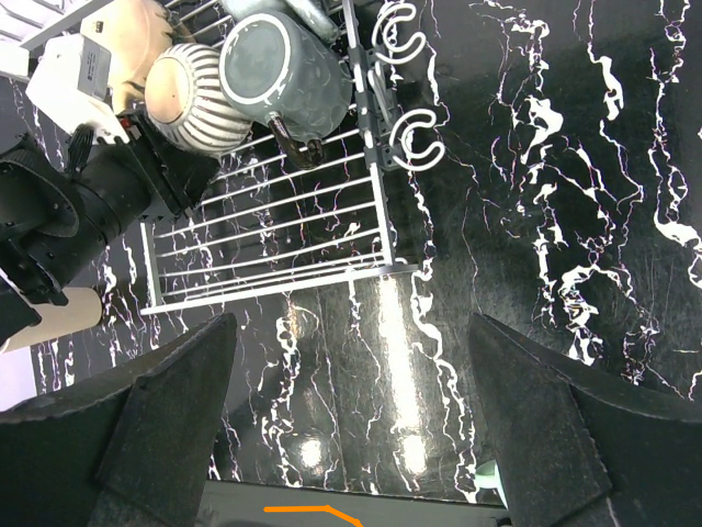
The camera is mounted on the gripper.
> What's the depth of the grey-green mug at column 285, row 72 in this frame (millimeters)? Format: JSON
{"value_mm": 330}
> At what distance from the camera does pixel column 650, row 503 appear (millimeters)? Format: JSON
{"value_mm": 61}
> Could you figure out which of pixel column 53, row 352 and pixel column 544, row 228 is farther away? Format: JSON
{"value": "pixel column 53, row 352"}
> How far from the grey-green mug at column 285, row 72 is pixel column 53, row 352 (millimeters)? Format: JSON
{"value_mm": 653}
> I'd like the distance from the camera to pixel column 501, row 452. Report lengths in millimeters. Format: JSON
{"value_mm": 114}
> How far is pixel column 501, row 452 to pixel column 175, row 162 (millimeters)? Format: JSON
{"value_mm": 374}
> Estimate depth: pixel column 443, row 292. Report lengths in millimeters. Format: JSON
{"value_mm": 419}
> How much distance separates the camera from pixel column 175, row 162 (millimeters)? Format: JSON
{"value_mm": 392}
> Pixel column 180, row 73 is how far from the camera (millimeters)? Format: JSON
{"value_mm": 385}
